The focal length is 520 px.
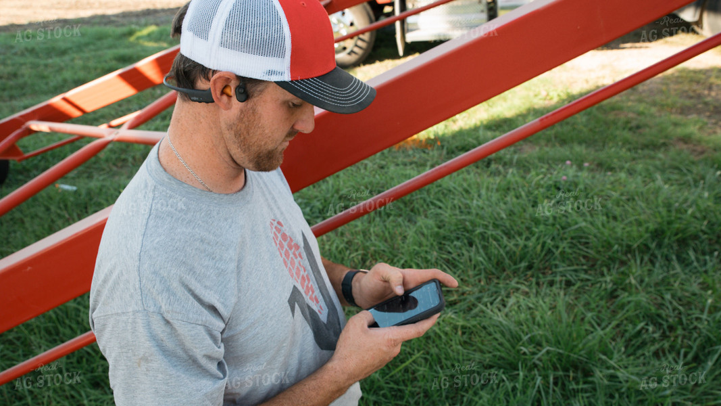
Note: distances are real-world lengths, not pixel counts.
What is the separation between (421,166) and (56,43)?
718cm

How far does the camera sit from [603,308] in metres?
2.51

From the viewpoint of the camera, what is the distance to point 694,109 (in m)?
4.52

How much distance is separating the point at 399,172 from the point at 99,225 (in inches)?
109

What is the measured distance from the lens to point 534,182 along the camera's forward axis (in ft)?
11.0

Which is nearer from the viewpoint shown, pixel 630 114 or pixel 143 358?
pixel 143 358

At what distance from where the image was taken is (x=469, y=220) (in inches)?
123

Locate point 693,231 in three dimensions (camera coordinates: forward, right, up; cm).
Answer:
(280, 178, -15)

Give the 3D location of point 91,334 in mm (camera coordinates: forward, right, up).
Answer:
(1540, -792, -387)

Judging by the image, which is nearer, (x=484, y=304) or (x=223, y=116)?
(x=223, y=116)

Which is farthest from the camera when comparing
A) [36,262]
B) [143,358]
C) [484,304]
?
[484,304]

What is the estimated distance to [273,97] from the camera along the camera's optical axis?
42.8 inches

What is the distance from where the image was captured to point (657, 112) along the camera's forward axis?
14.8 ft

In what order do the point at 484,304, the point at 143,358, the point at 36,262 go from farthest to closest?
the point at 484,304, the point at 36,262, the point at 143,358

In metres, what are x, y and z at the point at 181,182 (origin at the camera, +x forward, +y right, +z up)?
(1.07, -0.37, 0.04)

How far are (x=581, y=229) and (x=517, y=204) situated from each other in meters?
0.40

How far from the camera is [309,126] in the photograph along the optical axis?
45.5 inches

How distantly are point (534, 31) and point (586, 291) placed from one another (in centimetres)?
183

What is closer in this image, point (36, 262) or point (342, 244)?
point (36, 262)

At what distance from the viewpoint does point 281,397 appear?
4.01 ft

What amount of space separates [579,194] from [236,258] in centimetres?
266

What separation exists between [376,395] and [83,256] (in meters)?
1.47

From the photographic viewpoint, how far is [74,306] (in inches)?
111
